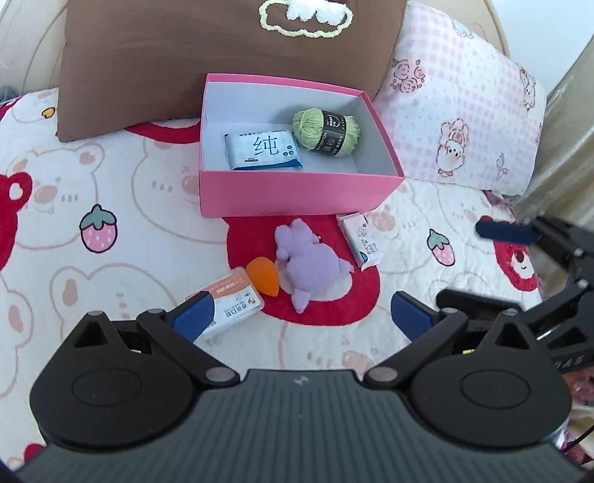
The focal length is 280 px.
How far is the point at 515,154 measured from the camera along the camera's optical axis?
0.590 metres

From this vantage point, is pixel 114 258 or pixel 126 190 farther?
pixel 126 190

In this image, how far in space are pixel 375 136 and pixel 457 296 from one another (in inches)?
14.26

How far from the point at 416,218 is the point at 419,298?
16.1cm

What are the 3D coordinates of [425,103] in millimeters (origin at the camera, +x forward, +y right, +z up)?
(483, 258, 257)

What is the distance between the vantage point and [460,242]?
50.8cm

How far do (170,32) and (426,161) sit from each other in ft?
1.775

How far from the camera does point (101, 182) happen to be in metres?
0.349

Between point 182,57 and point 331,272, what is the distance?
1.315ft

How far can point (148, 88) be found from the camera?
36.1 centimetres

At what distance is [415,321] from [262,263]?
25.4 cm

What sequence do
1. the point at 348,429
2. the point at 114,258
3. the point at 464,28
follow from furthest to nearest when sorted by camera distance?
the point at 464,28, the point at 114,258, the point at 348,429

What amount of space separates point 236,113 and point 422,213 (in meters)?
0.401

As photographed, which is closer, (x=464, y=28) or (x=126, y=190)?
(x=126, y=190)

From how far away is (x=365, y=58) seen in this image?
1.389 ft

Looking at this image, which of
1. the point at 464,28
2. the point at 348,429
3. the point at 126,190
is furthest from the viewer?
the point at 464,28

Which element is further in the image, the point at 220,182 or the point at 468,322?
the point at 220,182

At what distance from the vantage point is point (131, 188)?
0.366 m

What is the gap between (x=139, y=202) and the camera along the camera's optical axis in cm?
36.0

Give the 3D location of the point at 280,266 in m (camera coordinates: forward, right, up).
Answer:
(0.381, -0.026, -0.051)

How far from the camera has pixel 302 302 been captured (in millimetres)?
346

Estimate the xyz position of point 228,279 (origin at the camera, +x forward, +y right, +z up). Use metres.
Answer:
(0.321, -0.086, -0.061)

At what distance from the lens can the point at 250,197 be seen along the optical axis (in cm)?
35.8
